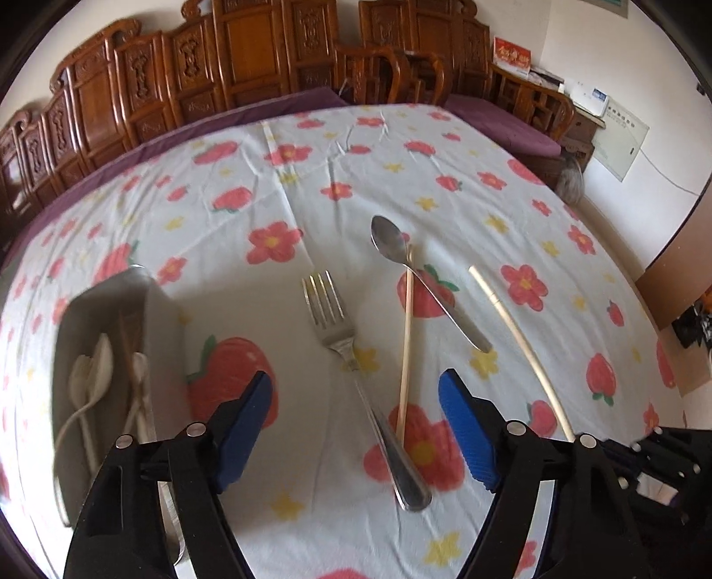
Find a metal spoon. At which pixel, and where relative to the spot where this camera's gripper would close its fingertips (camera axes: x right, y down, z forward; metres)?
(418, 276), offset (0.052, -0.056, 0.091)

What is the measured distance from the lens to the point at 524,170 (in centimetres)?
36.2

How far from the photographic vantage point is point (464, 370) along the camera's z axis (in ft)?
0.604

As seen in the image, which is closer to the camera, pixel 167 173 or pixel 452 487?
pixel 452 487

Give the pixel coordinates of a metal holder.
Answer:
[111, 356]

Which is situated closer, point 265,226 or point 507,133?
point 265,226

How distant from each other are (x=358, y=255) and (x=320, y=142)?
242mm

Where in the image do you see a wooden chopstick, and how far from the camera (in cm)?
(406, 343), 19.2 cm

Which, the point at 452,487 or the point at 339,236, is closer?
the point at 452,487

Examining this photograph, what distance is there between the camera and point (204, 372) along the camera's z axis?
0.177m

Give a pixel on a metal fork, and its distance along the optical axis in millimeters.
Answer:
(351, 356), 188 millimeters

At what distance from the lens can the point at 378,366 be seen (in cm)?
18.5

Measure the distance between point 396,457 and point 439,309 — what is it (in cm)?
11.7

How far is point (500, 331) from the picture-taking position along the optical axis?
201mm

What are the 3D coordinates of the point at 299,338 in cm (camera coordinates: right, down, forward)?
(-4.0, 2.6, 19.4)

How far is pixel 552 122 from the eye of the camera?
76.5 centimetres

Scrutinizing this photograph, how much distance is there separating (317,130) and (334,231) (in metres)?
0.259

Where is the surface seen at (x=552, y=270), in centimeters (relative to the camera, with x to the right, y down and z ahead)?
(21.4, -3.6, 24.1)

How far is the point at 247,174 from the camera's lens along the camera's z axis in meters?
0.312

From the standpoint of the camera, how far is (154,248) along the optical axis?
0.243 metres

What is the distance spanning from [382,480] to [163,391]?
14.6cm
